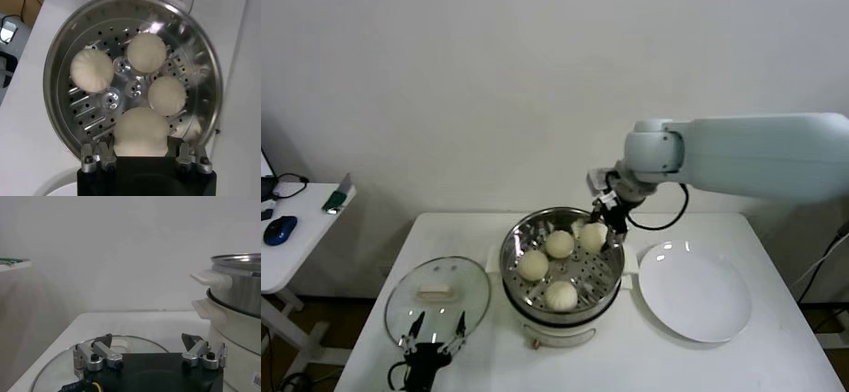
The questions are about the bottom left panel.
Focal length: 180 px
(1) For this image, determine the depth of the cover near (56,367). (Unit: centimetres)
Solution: 37.9 centimetres.
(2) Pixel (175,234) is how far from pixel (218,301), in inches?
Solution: 14.8 inches.
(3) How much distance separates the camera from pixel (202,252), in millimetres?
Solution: 601 millimetres.
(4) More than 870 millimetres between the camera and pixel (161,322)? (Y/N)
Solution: N.
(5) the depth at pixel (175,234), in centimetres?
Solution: 59.4 centimetres.
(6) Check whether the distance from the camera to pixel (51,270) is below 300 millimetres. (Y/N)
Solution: N.
